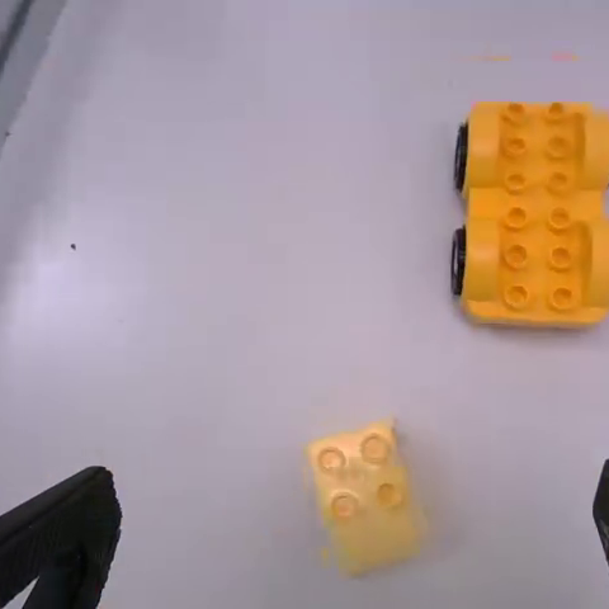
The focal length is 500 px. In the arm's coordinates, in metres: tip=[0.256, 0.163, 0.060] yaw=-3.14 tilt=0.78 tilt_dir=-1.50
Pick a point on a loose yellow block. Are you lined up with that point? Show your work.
Loose yellow block: at (367, 495)
Spot straight below the gripper: (371, 487)
Offset right in the image ≈ -0.002 m
Offset up in the image ≈ -0.003 m
Image right, in the arm's axes = (cos(yaw), sin(yaw)) = (cos(-3.14), sin(-3.14)) = (-1.000, -0.002)
Image up, in the arm's axes = (-sin(yaw), cos(yaw)) = (0.002, -1.000)
Move = offset right × image right + offset up × image up = -0.002 × (-1.000, -0.002) + (-0.003) × (0.002, -1.000) = (0.002, 0.003) m
Goal = tip + move = (0.256, 0.163) + (0.002, 0.003) = (0.258, 0.166) m
Distance to move = √(0.002² + 0.003²) = 0.004 m
Lined up (within 0.02 m)? 0.004 < 0.02, so yes
